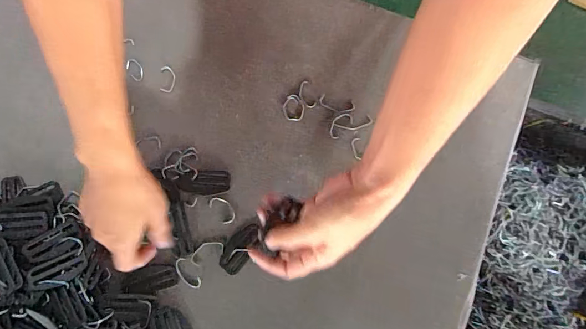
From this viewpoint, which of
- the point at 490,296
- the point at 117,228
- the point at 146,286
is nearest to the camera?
the point at 117,228

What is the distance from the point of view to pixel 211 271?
1.299ft

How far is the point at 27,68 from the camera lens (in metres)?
0.400

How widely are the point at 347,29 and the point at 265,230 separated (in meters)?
0.271

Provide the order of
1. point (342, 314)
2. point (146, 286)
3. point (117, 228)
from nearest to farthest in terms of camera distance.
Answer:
point (117, 228) < point (146, 286) < point (342, 314)

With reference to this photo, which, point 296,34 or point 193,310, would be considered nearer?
point 193,310

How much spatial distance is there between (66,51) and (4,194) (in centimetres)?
22.4

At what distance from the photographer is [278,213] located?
0.353 m

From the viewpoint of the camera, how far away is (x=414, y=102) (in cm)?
28.1

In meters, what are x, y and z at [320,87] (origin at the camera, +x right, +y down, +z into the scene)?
(0.030, -0.091, 0.448)

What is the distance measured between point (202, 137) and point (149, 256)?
145mm

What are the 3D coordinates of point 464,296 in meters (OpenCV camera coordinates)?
(0.182, 0.143, 0.434)

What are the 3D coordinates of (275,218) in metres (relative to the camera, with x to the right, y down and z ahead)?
(-0.018, 0.051, 0.350)

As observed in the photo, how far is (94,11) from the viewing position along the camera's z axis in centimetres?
25.2

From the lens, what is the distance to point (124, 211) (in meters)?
0.304

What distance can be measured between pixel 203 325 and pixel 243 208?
13.2 cm

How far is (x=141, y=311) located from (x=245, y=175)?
7.15 inches

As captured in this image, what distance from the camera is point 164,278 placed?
0.383m

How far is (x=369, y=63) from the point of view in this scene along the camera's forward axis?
1.510 ft

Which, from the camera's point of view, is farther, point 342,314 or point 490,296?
point 490,296

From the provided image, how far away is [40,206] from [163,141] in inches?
5.87

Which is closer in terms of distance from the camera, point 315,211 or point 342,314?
point 315,211

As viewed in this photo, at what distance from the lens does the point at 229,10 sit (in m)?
0.459
